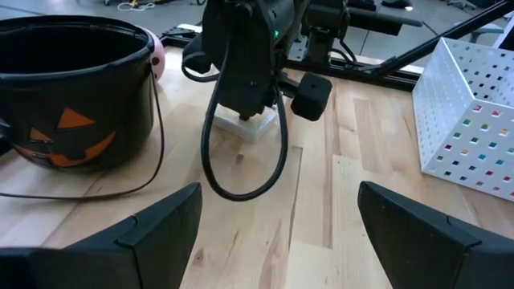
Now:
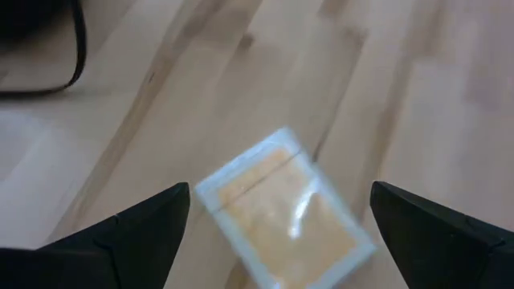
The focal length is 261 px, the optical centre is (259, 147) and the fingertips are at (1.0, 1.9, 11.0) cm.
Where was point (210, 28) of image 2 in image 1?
[219, 153]
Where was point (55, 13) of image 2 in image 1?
[134, 154]
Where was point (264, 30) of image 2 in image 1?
[248, 151]
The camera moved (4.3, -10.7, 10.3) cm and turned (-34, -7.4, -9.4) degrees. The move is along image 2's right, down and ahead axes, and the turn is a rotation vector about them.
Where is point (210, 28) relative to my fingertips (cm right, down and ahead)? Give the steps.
Same point in image 1: (219, 153)
Lens distortion: small
Without the rotation = (219, 153) rotated by (34, 7.4, 9.4) degrees = (264, -24)
Disparity in x = 264 - 210 = 54 px
Pixels from centre = 264 - 259 = 5 px
Depth = (focal length * move right - pixels from centre * move ahead) / disparity = (261 * 4.3 - 5 * 10.3) / 54 = (1122.3 - 51.5) / 54 = 1070.8 / 54 = 19.8 cm
Right of the camera = (x - centre x) * depth / focal length = (210 - 259) * 19.8 / 261 = -3.7 cm
Down from the camera = (y - centre y) * depth / focal length = (28 - 147) * 19.8 / 261 = -9.0 cm
Offset = (right, down, depth) - fingertips = (-3.7, -9.0, 19.8) - (1.0, 1.9, 11.0) = (-4.7, -10.9, 8.8) cm
Would the fingertips close on that exact spot? no
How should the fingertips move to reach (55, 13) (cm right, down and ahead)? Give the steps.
Same point in image 1: (134, 154)
Lens distortion: small
Without the rotation = (134, 154) rotated by (34, 7.4, 9.4) degrees = (168, -37)
Disparity in x = 168 - 55 = 113 px
Pixels from centre = 168 - 259 = -91 px
Depth = (focal length * move right - pixels from centre * move ahead) / disparity = (261 * 4.3 - (-91) * 10.3) / 113 = (1122.3 - (-937.3)) / 113 = 2059.6 / 113 = 18.2 cm
Right of the camera ≈ -14.5 cm
Down from the camera ≈ -9.5 cm
Offset = (right, down, depth) - fingertips = (-14.5, -9.5, 18.2) - (1.0, 1.9, 11.0) = (-15.5, -11.4, 7.2) cm
Would the fingertips close on that exact spot? no
